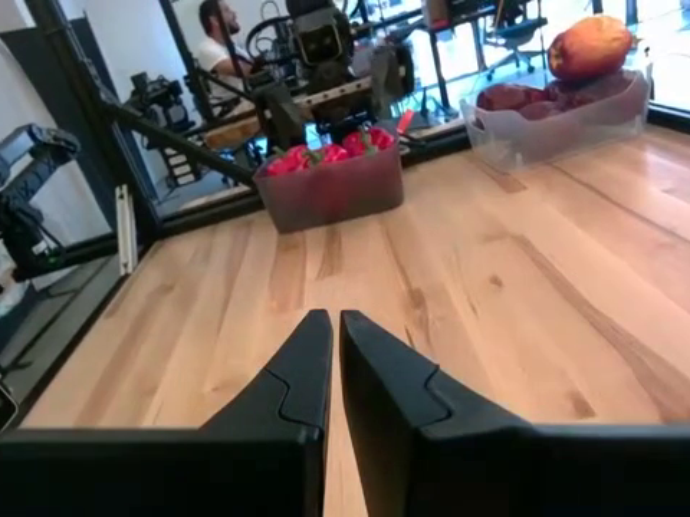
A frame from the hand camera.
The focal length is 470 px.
Q: What depth would a depth sensor at the camera report for the spot at (322, 68) (inches)?
A: approximately 21.3 inches
Q: What depth would a depth sensor at the camera report for the spot at (545, 119) (inches)?
A: approximately 22.9 inches
Q: What depth would a depth sensor at the camera report for the spot at (210, 332) (inches)?
A: approximately 18.2 inches
Q: What depth would a depth sensor at the camera report for the spot at (417, 161) (inches)?
A: approximately 29.7 inches
Q: What depth would a depth sensor at the camera report for the spot at (584, 223) (inches)?
A: approximately 17.9 inches
Q: What depth would a depth sensor at the camera report for the spot at (526, 270) (inches)?
A: approximately 16.2 inches
Q: How far is the spot at (416, 366) from where the picture was taken (inches)?
A: approximately 3.1 inches
Q: How far is the spot at (210, 332) away from the spot at (322, 68) (inches)?
A: approximately 12.8 inches
